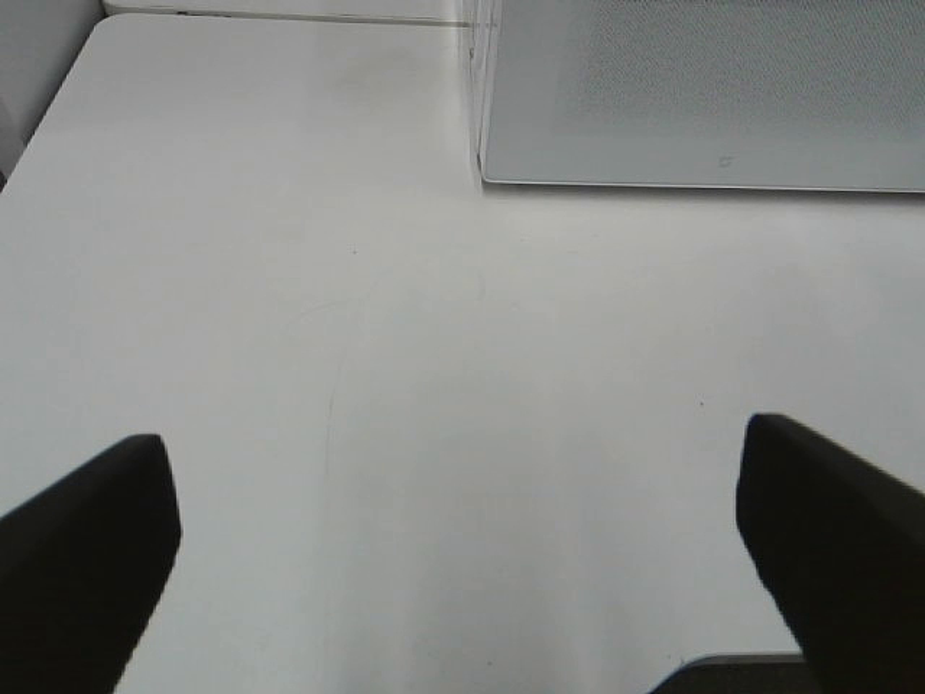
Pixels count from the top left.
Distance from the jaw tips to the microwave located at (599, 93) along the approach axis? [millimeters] About 405 mm
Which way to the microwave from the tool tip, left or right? Right
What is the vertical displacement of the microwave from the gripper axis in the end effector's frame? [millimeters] Up: 41 mm
